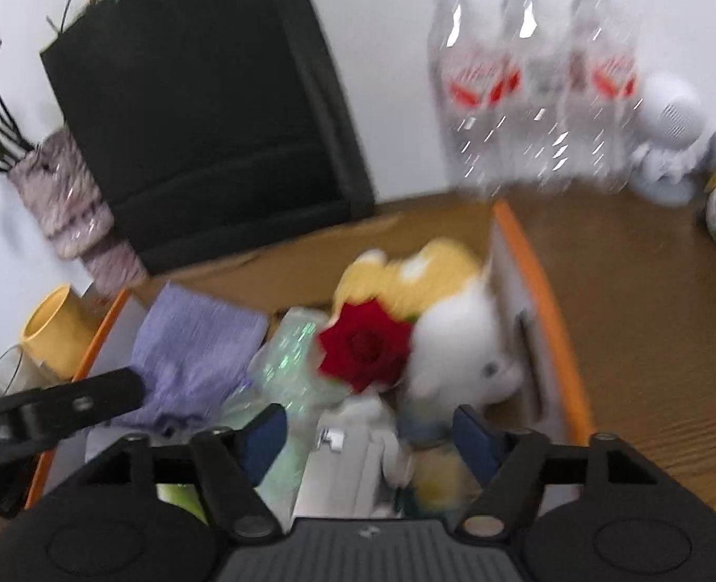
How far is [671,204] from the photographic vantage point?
0.30m

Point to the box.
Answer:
[554, 309]

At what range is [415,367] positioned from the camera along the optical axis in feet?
0.69

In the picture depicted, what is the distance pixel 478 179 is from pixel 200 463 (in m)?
0.38

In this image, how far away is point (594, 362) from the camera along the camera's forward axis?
215 mm

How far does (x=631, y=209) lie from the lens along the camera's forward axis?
31.1cm

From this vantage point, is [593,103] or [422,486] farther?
[593,103]

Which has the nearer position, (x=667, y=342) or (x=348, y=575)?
(x=348, y=575)

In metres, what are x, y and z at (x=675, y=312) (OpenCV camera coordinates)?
(0.233, 0.011, 0.217)

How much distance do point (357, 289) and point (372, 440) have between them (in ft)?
0.34

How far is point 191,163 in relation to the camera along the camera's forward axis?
1.007ft

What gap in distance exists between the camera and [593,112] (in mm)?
296

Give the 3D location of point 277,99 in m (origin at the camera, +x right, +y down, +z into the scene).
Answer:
(-0.060, -0.143, 0.262)

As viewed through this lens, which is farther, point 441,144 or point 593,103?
point 441,144

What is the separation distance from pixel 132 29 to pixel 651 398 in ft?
1.49

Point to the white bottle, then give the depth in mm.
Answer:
(349, 461), 178 mm

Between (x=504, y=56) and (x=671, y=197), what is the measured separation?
0.23m

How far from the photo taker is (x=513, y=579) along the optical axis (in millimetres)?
39

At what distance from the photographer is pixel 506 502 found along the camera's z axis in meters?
0.06

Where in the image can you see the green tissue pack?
(182, 498)
